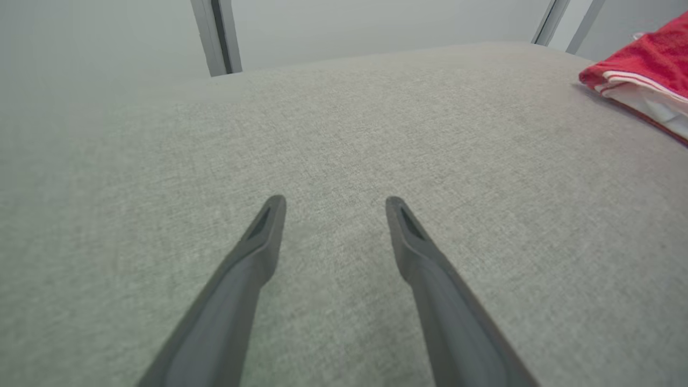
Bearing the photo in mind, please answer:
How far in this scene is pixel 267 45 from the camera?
54.6 centimetres

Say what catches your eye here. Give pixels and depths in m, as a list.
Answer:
- striped hem (633, 77): 0.224 m

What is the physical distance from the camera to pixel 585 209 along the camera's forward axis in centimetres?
14.9

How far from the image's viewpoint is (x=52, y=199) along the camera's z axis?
0.432 ft

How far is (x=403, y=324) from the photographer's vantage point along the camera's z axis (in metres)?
0.10

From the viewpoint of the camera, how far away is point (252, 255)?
0.08 m

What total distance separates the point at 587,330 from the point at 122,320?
7.18 inches

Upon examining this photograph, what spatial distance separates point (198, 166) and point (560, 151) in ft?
0.80

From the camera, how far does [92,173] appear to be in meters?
0.15

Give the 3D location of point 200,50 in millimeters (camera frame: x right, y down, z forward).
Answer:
(-269, -249, 486)

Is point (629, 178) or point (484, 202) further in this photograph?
point (629, 178)

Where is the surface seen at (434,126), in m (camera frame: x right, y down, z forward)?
(0.067, -0.043, 0.198)

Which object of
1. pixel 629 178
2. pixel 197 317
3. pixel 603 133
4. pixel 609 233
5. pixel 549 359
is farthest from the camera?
pixel 603 133

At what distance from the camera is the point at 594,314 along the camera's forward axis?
0.357 feet

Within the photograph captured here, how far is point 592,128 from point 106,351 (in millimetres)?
335

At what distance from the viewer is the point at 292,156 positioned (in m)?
0.16

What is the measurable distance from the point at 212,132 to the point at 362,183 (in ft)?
0.37

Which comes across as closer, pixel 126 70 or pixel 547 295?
pixel 547 295
